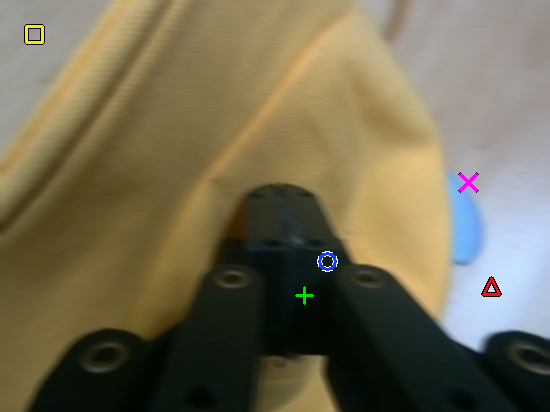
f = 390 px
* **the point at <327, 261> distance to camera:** 8.3 cm.
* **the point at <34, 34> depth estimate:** 23.5 cm.
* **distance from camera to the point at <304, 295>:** 8.4 cm.
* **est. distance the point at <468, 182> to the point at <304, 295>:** 14.3 cm.
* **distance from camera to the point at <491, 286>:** 17.7 cm.
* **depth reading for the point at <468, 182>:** 19.4 cm.
